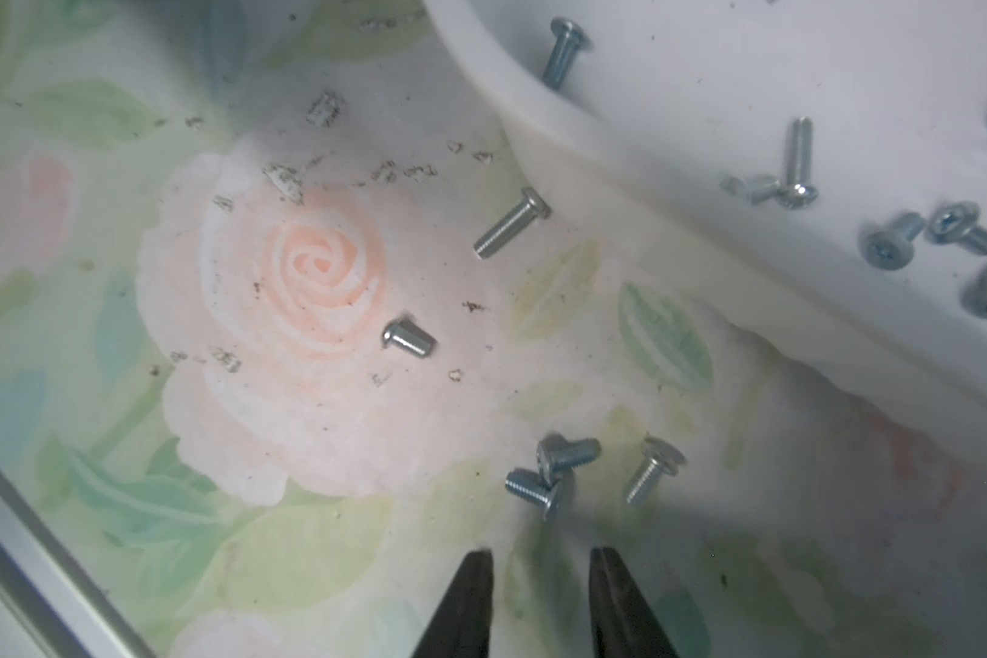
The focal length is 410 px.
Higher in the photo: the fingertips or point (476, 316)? Point (476, 316)
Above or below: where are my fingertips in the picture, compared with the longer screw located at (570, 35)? Below
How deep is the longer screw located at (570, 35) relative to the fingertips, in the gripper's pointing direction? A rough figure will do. About 87 millimeters
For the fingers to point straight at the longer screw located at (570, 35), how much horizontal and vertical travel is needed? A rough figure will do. Right: 12 millimeters and up: 107 millimeters
